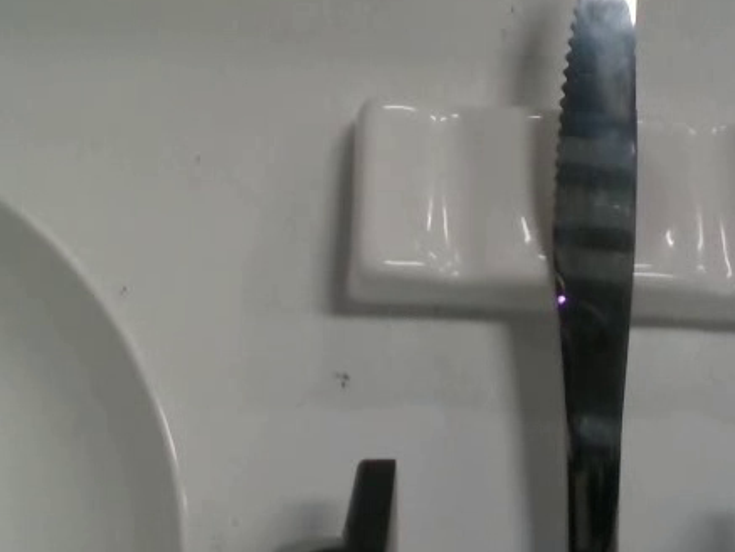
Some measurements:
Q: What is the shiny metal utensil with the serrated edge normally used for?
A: Cutting food
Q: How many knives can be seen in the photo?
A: There is one knife in the photo.
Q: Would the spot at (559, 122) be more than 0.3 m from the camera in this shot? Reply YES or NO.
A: NO
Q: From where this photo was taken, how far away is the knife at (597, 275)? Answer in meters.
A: 0.217 m
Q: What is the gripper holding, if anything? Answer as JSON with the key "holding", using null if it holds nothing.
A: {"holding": null}
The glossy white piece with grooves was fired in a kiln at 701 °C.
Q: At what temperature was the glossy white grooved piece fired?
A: 701 °C
